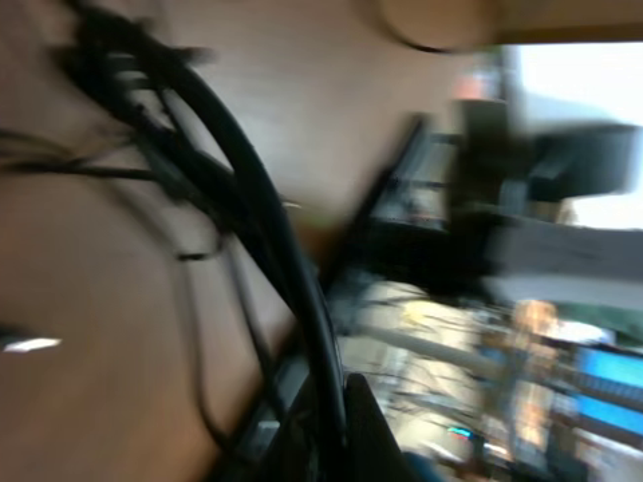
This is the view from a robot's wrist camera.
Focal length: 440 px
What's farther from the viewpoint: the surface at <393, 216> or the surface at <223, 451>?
The surface at <393, 216>

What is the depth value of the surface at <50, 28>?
8.6 inches

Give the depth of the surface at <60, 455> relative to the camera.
10.3 inches

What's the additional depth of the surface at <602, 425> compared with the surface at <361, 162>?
48.1 inches

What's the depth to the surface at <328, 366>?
3.1 inches

